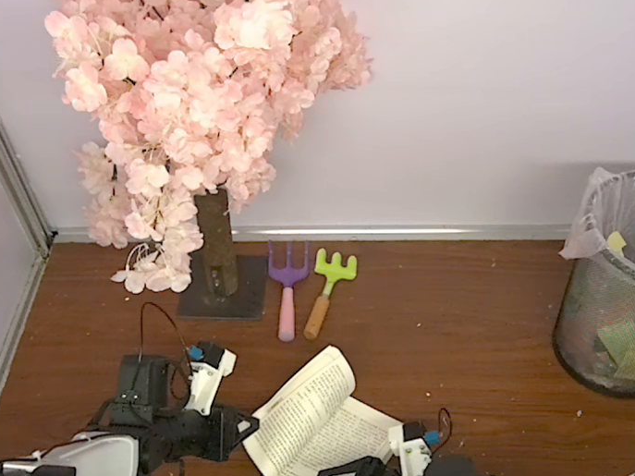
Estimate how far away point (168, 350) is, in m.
0.84
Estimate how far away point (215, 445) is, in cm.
83.3
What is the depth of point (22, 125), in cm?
110.6
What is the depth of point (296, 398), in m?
0.93
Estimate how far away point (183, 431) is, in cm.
81.7
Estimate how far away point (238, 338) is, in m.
1.09
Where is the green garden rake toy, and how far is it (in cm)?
(332, 270), 117.6 cm
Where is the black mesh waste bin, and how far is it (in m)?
(619, 331), 0.940 m
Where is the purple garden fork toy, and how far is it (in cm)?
(287, 276), 116.9 cm
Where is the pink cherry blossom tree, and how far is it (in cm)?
(186, 46), 68.8 cm
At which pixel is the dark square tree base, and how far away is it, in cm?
(247, 300), 114.6 cm
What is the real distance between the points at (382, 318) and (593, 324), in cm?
33.3
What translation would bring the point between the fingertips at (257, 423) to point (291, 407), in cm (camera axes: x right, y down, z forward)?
4.7, -2.3, 0.2
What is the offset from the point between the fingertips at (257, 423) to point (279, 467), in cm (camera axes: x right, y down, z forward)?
3.2, 5.4, -2.3
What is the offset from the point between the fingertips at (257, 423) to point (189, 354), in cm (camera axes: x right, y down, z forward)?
-7.8, -10.4, -8.2
